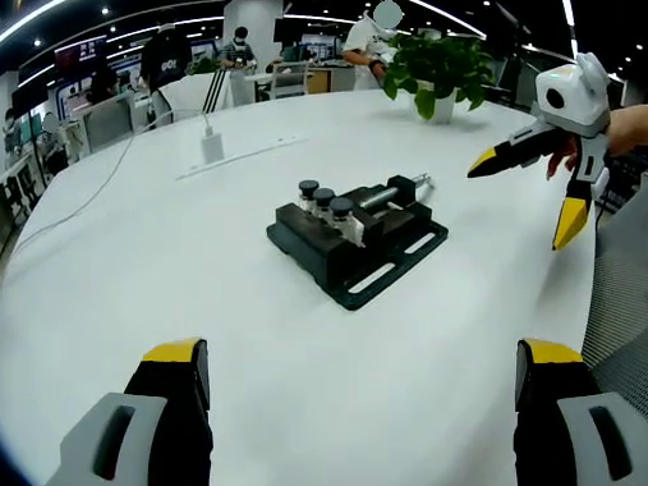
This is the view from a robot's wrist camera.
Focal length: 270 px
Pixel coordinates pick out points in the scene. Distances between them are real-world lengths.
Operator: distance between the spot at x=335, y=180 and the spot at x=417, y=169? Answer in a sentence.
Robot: Going straight from the spot at x=335, y=180 to the spot at x=417, y=169 covers 0.148 m.
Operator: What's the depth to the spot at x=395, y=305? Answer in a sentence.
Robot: From where the picture was taken, the spot at x=395, y=305 is about 0.210 m away.
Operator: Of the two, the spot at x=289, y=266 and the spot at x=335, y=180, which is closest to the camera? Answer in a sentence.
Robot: Of the spot at x=289, y=266 and the spot at x=335, y=180, the camera is closer to the spot at x=289, y=266.
